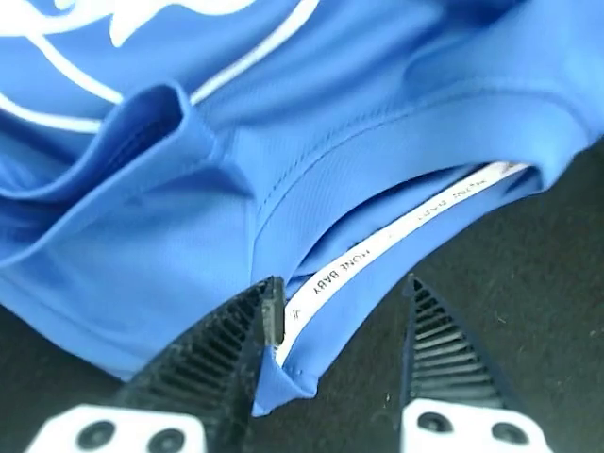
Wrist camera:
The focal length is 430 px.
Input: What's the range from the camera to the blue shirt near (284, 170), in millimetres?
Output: 152
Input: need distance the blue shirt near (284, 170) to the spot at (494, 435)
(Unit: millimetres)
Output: 103
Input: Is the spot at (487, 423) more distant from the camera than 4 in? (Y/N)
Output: N
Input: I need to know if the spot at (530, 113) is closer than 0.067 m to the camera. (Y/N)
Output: N
